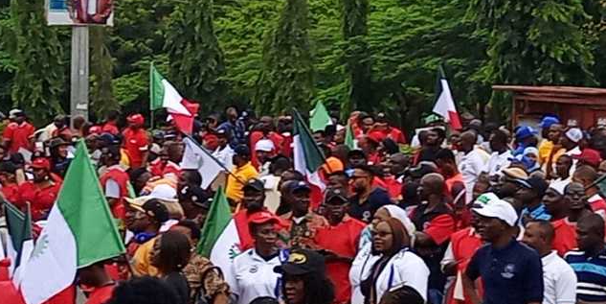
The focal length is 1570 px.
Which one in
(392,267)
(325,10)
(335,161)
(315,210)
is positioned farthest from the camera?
(325,10)

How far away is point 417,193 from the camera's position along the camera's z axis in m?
11.6

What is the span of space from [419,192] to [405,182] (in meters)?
1.25

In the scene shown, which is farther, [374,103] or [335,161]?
[374,103]

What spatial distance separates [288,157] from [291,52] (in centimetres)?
2380

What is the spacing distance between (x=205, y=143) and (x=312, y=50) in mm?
22946

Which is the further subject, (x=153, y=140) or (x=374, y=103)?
(x=374, y=103)

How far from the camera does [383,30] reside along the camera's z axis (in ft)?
136

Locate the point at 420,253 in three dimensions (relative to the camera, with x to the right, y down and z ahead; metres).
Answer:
(0.76, 0.66, 10.22)

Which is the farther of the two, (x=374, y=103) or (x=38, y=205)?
(x=374, y=103)

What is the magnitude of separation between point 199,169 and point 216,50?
31279 millimetres

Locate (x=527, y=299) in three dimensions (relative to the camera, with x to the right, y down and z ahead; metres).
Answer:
(1.19, 0.78, 8.42)

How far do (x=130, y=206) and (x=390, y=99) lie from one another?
3184 centimetres

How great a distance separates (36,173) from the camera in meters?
14.1

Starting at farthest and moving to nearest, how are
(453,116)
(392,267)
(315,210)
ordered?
(453,116) → (315,210) → (392,267)

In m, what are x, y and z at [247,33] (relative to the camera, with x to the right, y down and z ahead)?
(-1.88, -4.02, 53.15)

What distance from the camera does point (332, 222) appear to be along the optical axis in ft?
34.3

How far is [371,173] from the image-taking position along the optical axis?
12.1m

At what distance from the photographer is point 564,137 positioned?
1755 centimetres

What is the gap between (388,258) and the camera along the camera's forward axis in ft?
29.6

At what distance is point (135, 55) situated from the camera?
56.1m

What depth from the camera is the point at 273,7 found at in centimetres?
5454

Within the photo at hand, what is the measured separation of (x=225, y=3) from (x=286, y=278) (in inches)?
2027
